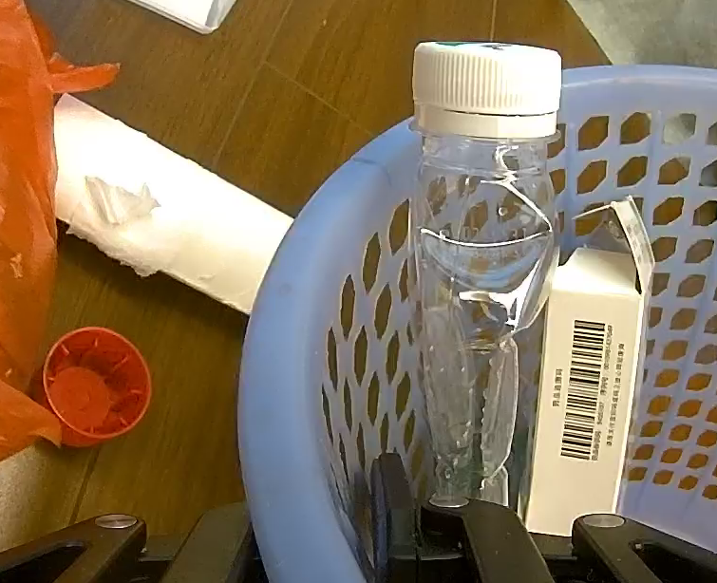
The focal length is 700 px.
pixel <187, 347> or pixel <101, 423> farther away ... Pixel <187, 347>.
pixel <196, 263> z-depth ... 254 mm.
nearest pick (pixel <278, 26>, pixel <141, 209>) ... Pixel <141, 209>.
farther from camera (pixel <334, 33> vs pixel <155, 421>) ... Pixel <334, 33>.
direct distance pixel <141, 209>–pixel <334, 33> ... 186 mm.
